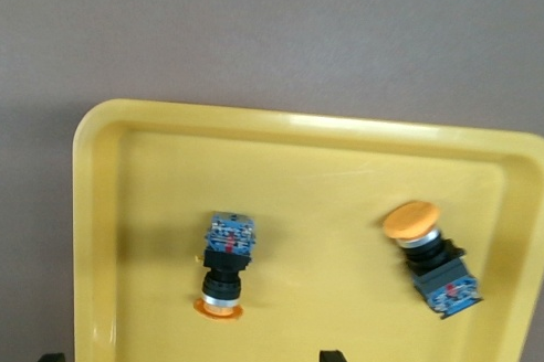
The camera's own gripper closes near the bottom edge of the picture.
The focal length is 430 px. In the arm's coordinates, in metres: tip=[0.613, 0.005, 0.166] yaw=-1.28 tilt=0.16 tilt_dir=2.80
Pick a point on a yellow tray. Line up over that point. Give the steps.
Yellow tray: at (318, 180)
Spot straight below the gripper: (222, 241)
Error right in the picture ≈ 0.068 m
Error up in the picture ≈ 0.037 m
Picture right, in the arm's axes = (cos(yaw), sin(yaw)) = (cos(-1.28), sin(-1.28)) = (0.287, -0.958)
Picture up, in the arm's axes = (-sin(yaw), cos(yaw)) = (0.958, 0.287)
Move = error right * picture right + error up * picture up = 0.068 * (0.287, -0.958) + 0.037 * (0.958, 0.287) = (0.055, -0.055) m
New position = tip + move = (0.613, 0.005) + (0.055, -0.055) = (0.668, -0.050) m
Length of the move = sqrt(0.055^2 + (-0.055)^2) = 0.078 m
Lined up before the move (within 0.02 m)? 0.078 >= 0.02, so no
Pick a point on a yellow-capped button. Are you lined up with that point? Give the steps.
Yellow-capped button: at (414, 219)
Spot straight below the gripper: (222, 241)
Error right in the picture ≈ 0.132 m
Error up in the picture ≈ 0.014 m
Picture right, in the arm's axes = (cos(yaw), sin(yaw)) = (cos(-1.28), sin(-1.28)) = (0.287, -0.958)
Picture up, in the arm's axes = (-sin(yaw), cos(yaw)) = (0.958, 0.287)
Move = error right * picture right + error up * picture up = 0.132 * (0.287, -0.958) + 0.014 * (0.958, 0.287) = (0.051, -0.122) m
New position = tip + move = (0.613, 0.005) + (0.051, -0.122) = (0.664, -0.117) m
Length of the move = sqrt(0.051^2 + (-0.122)^2) = 0.132 m
Lined up (within 0.02 m)? 0.132 >= 0.02, so no
